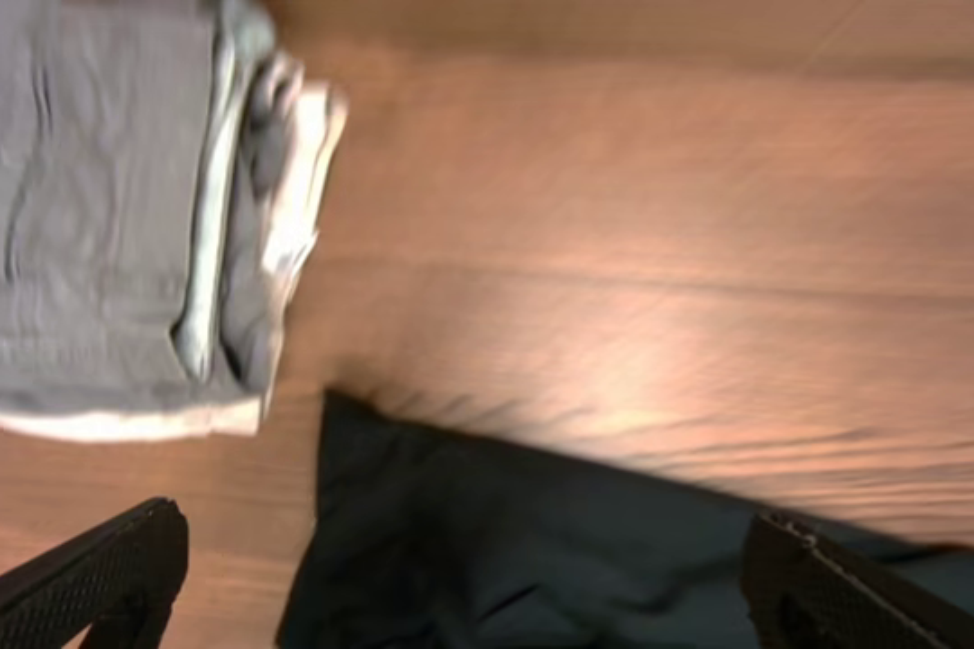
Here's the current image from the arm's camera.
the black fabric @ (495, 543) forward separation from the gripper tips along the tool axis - 21.0 centimetres
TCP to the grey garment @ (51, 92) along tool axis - 25.2 centimetres
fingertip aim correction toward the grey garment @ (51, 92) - 21.6 centimetres left, 4.8 centimetres up
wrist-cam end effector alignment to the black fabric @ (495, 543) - 1.9 centimetres right, 22.4 centimetres down
